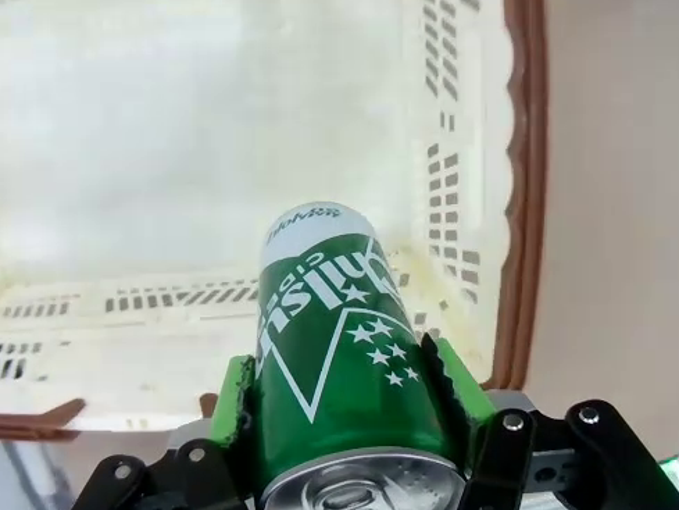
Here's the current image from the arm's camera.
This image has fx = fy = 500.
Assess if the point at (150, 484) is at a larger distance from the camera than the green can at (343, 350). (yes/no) no
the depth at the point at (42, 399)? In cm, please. 23.9 cm or so.
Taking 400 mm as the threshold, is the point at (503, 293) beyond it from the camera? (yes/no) no
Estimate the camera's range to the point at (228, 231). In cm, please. Somewhere near 39.7 cm.
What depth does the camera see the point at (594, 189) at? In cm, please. It's about 42.4 cm away.
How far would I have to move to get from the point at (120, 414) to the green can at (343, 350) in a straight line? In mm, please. About 165 mm, straight-line.
